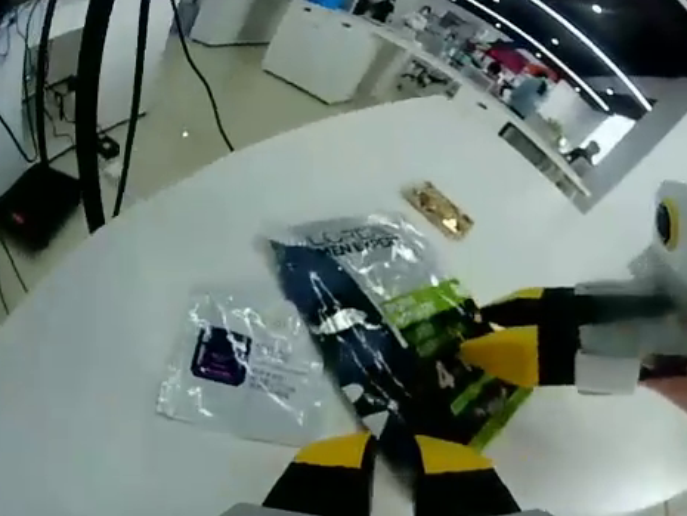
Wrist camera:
Give the depth of the surface at x=240, y=99 relative to the camera. [m] Answer: 1.86
What's the camera's distance to the surface at x=389, y=357 (m)? Answer: 0.14
How far are the surface at x=389, y=357 and the surface at x=476, y=39 from each other (m)? Answer: 5.19
Could you estimate how far the surface at x=279, y=53 is from the camera (m)? Answer: 2.20
Which lies at the greater depth: the surface at x=386, y=71 or the surface at x=588, y=105? Answer: surface at x=588, y=105
Quick one: depth of the surface at x=628, y=108 (m)? Answer: 2.73
